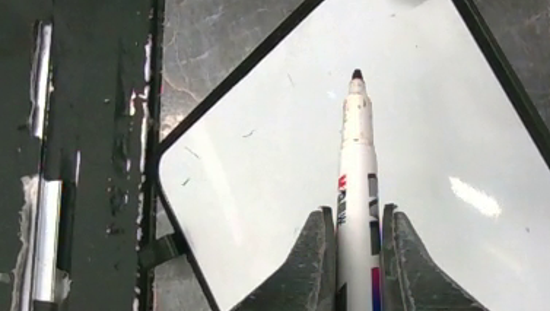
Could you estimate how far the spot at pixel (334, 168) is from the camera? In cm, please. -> 30.8 cm
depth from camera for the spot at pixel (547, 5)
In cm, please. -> 38.5 cm
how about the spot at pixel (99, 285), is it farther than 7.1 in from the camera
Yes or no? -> yes
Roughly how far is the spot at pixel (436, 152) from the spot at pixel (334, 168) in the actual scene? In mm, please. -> 59 mm
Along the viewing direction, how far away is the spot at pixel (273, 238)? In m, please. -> 0.336 m
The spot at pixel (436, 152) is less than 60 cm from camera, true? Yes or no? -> yes
